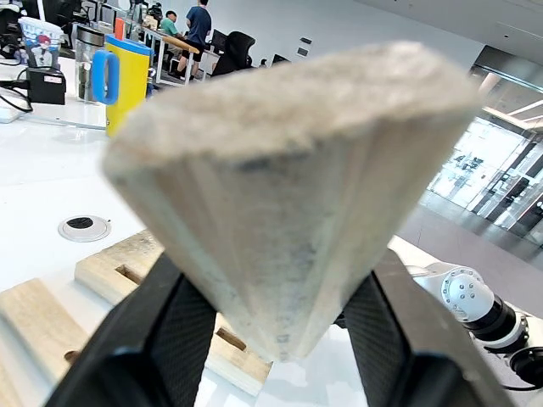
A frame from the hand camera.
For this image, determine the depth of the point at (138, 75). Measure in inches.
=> Close to 22.2 in.
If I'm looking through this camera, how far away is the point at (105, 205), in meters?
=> About 0.413 m from the camera.
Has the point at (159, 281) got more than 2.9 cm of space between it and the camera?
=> Yes.
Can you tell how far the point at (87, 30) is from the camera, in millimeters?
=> It's roughly 632 mm from the lens.
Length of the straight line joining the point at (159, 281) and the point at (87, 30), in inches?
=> Approximately 34.2 in.
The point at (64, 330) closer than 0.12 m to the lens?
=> No.
